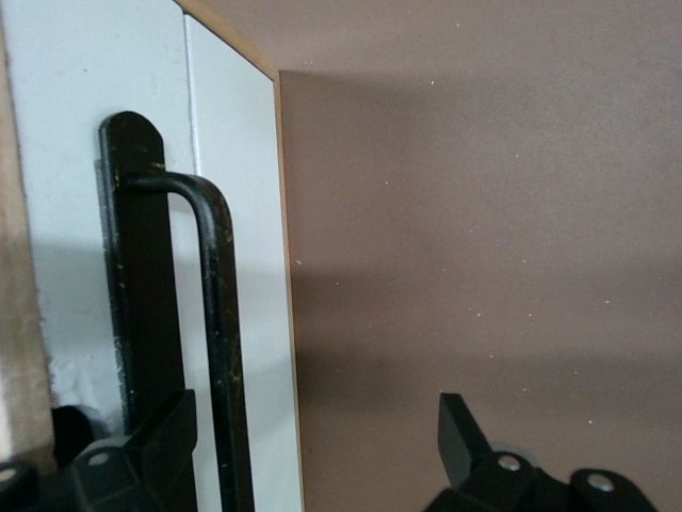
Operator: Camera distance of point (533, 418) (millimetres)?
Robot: Around 273 mm
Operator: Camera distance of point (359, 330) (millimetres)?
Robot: Around 293 mm
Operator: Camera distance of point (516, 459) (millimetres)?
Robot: Around 104 mm
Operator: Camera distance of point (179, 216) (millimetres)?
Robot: Around 167 mm
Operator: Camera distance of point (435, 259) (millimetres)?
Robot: Around 276 mm
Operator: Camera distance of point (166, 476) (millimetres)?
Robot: Around 126 mm
